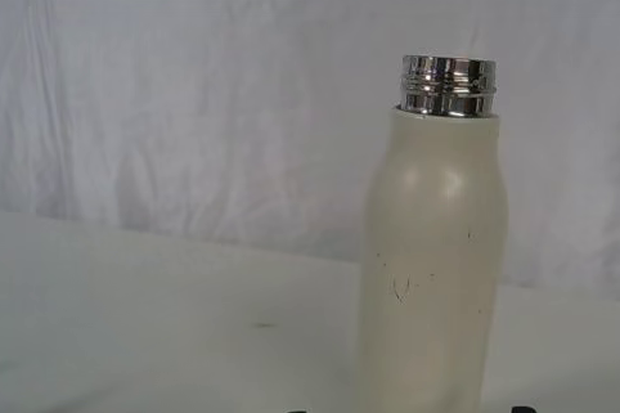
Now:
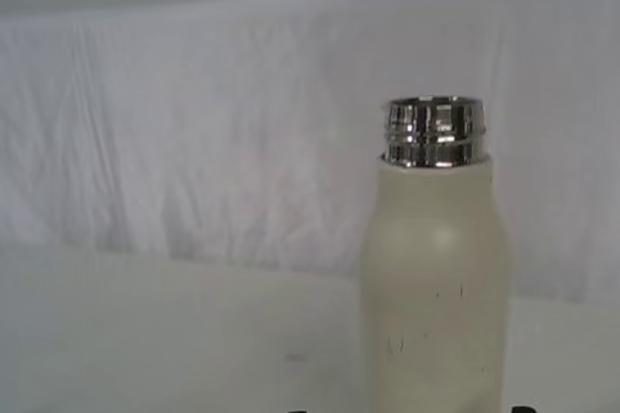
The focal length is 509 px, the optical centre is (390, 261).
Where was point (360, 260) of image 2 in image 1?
[367, 205]
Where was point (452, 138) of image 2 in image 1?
[467, 90]
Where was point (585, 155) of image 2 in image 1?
[546, 149]
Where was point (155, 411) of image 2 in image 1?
[116, 372]
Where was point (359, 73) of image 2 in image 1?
[335, 54]
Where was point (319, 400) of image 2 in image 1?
[290, 372]
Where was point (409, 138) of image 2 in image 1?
[427, 87]
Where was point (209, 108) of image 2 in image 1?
[175, 76]
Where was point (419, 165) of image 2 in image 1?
[435, 113]
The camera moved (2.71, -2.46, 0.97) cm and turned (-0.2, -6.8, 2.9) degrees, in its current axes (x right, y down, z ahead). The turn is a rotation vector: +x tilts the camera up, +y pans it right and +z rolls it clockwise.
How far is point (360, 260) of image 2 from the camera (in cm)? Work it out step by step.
In image 1: (367, 205)
Lens distortion: small
Without the rotation = (367, 205) rotated by (0.2, 6.8, -2.9) degrees = (425, 203)
Shift in x = 425 - 360 = 65 px
Pixels from centre = 425 - 390 = 35 px
Depth = (focal length * move right - pixels from centre * move ahead) / shift = (509 * 2.71 - 35 * 0.97) / 65 = (1379.39 - 33.95) / 65 = 1345.44 / 65 = 20.7 cm
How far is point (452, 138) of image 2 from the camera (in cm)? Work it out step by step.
In image 1: (467, 90)
Lens distortion: small
Without the rotation = (467, 90) rotated by (0.2, 6.8, -2.9) degrees = (521, 78)
Shift in x = 521 - 452 = 69 px
Pixels from centre = 521 - 390 = 131 px
Depth = (focal length * move right - pixels from centre * move ahead) / shift = (509 * 2.71 - 131 * 0.97) / 69 = (1379.39 - 127.07) / 69 = 1252.32 / 69 = 18.1 cm
